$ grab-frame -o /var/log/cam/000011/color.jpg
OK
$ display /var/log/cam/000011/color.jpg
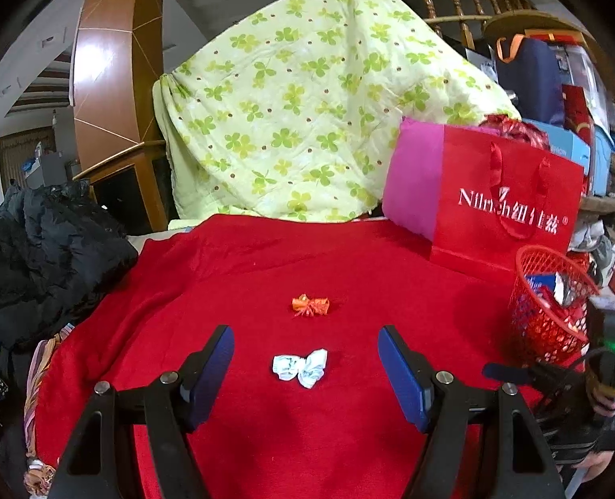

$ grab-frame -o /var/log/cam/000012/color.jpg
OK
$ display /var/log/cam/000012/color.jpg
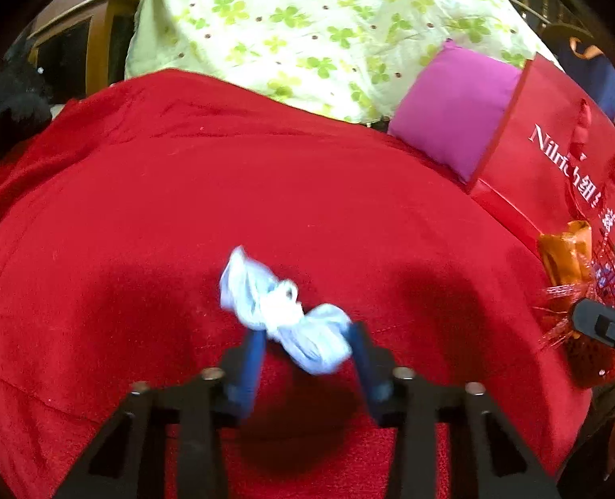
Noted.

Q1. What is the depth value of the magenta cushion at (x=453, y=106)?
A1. It's 396 mm away.

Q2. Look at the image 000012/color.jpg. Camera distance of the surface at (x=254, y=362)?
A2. The depth is 88 mm.

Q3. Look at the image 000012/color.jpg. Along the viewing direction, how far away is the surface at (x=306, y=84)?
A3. Close to 605 mm.

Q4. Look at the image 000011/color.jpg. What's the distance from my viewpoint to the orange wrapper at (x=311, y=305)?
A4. Around 445 mm.

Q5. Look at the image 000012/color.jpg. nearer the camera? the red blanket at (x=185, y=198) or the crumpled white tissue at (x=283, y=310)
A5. The crumpled white tissue is closer.

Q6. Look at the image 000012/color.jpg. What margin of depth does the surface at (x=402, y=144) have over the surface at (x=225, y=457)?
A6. The surface at (x=402, y=144) is farther by 446 mm.

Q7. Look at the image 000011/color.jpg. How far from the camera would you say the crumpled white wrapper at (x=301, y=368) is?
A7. It's roughly 326 mm from the lens.

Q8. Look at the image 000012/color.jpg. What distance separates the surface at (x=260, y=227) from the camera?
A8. It's roughly 182 mm from the lens.

